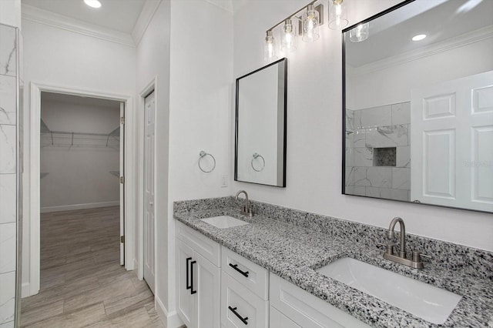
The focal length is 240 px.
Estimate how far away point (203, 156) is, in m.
2.172
